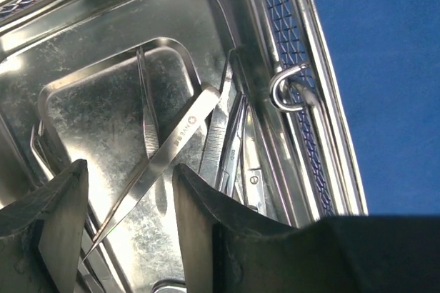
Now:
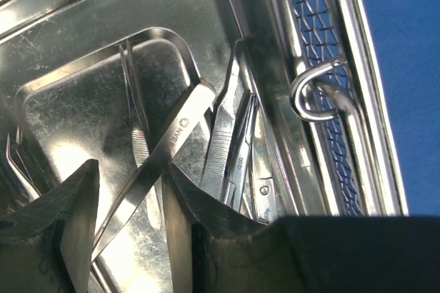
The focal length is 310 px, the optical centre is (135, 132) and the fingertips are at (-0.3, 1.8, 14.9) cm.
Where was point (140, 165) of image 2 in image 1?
[150, 156]
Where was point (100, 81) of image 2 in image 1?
[114, 82]
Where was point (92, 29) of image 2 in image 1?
[109, 38]
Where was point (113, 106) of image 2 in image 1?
[124, 103]
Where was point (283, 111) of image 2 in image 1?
[269, 111]
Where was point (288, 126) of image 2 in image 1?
[273, 123]
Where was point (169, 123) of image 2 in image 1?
[179, 120]
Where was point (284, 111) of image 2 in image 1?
[270, 110]
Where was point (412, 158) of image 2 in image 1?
[382, 154]
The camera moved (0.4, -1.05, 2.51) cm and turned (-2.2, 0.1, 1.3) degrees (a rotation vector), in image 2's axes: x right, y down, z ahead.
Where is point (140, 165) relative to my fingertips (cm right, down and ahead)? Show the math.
Match in image 1: (150, 156)
Lens distortion: small
Corrected for the turn = (150, 156) rotated by (2.2, -0.1, -1.3) degrees = (150, 144)
Disparity in y = 144 - 165 = -21 px
Pixels from centre = 144 - 132 = 12 px
Depth = (focal length · move down - pixels from centre · move ahead) / disparity = (310 · (-1.05) - 12 · 2.51) / (-21) = (-325.5 - 30.12) / (-21) = -355.62 / (-21) = 16.9 cm
Right of the camera = (x - centre x) · depth / focal length = (140 - 135) · 16.9 / 310 = 0.3 cm
Down from the camera = (y - centre y) · depth / focal length = (165 - 132) · 16.9 / 310 = 1.8 cm
Offset = (right, down, depth) - fingertips = (0.3, 1.8, 16.9) - (-0.3, 1.8, 14.9) = (0.6, 0.0, 2.0) cm
Between the fingers? maybe
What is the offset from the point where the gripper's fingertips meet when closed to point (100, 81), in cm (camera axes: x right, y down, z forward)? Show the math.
Match in image 1: (114, 82)
Lens distortion: small
Corrected for the turn = (114, 82) rotated by (2.2, -0.1, -1.3) degrees = (112, 70)
Disparity in x = 112 - 100 = 12 px
Pixels from centre = 112 - 135 = -23 px
Depth = (focal length · move right - pixels from centre · move ahead) / disparity = (310 · 0.4 - (-23) · 2.51) / 12 = (124 - (-57.73)) / 12 = 181.73 / 12 = 15.1 cm
Right of the camera = (x - centre x) · depth / focal length = (100 - 135) · 15.1 / 310 = -1.7 cm
Down from the camera = (y - centre y) · depth / focal length = (81 - 132) · 15.1 / 310 = -2.5 cm
Offset = (right, down, depth) - fingertips = (-1.7, -2.5, 15.1) - (-0.3, 1.8, 14.9) = (-1.4, -4.3, 0.2) cm
Between the fingers? no
